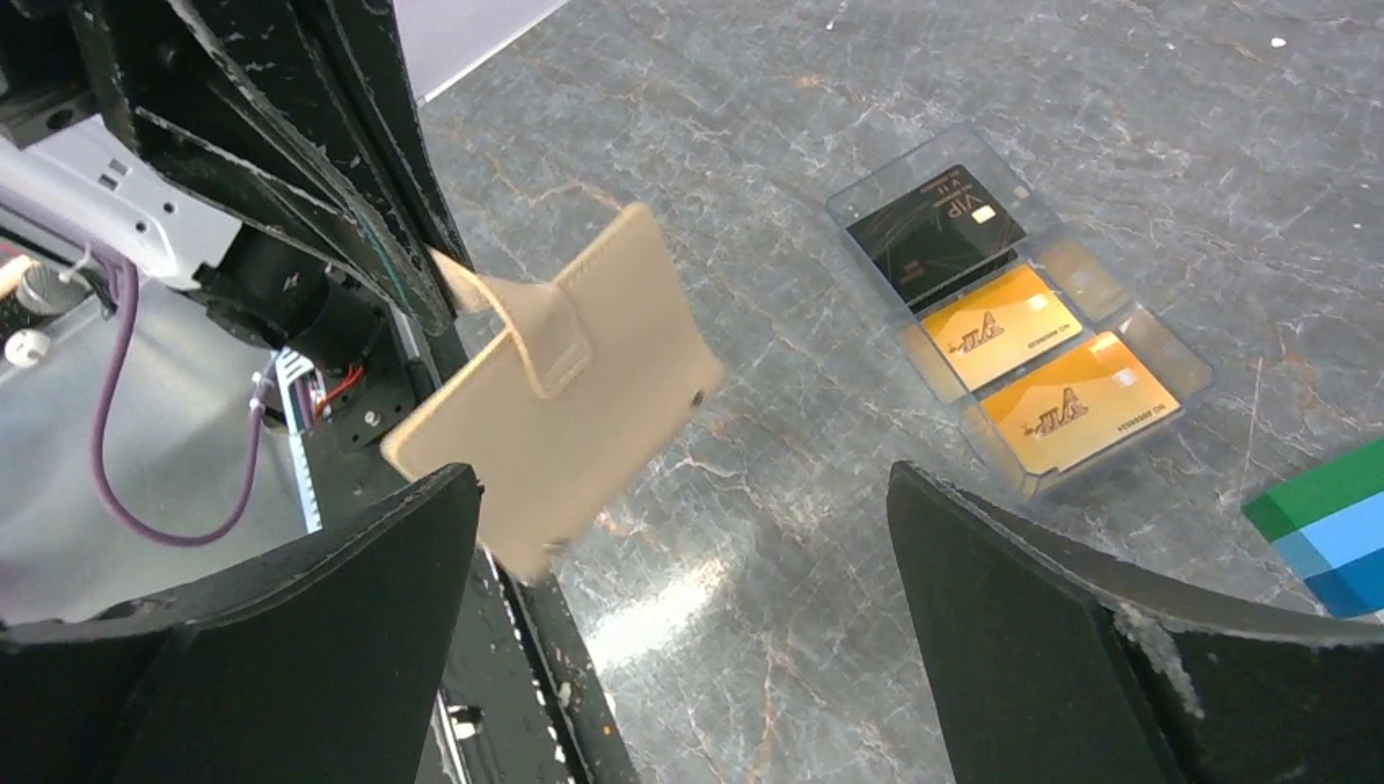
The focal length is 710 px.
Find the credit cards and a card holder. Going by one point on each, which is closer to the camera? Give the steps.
Credit cards: at (1011, 351), depth ≈ 40.0 cm
Card holder: at (572, 409), depth ≈ 20.8 cm
Compare the depths: 20.8 < 40.0
Closer to the camera: card holder
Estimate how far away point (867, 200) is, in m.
0.464
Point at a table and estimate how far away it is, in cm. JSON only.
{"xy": [785, 98], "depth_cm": 53.7}
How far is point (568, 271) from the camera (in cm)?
19.9
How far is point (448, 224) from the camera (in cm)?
17.5
